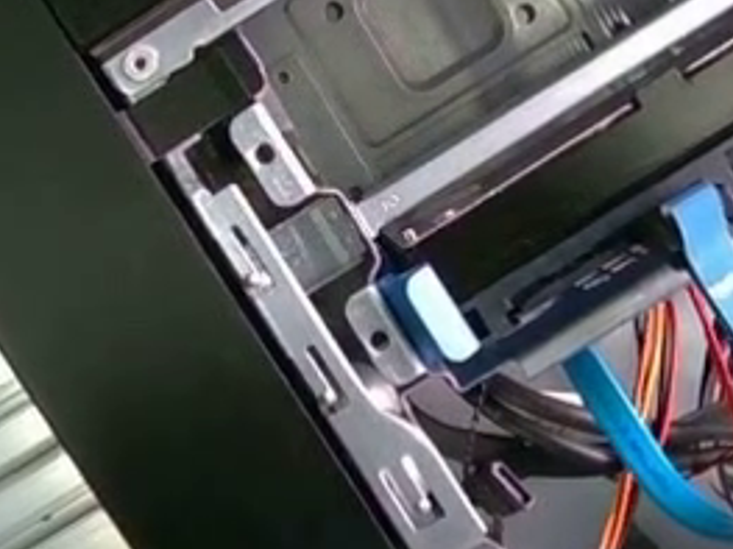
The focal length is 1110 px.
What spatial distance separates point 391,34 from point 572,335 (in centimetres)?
16.0

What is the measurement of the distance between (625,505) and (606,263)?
0.340 feet

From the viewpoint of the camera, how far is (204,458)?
168 mm

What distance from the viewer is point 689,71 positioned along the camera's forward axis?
0.612ft

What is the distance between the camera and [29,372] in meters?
0.165

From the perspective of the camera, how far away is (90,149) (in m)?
0.162

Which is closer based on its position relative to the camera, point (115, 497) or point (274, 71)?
point (115, 497)

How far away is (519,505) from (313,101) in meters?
0.134

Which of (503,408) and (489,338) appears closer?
(489,338)

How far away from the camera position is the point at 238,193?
0.555 ft

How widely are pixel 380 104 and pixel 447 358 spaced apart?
0.166 meters

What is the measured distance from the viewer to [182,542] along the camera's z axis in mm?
170

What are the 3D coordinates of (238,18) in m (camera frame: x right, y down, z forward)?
(-0.020, -0.039, 0.168)

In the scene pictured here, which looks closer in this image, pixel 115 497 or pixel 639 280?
pixel 115 497

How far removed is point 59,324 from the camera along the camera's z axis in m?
0.165

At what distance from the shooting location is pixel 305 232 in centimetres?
18.7

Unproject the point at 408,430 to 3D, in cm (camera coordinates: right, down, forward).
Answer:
(0.6, 2.5, 17.6)

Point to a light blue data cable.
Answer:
(653,466)
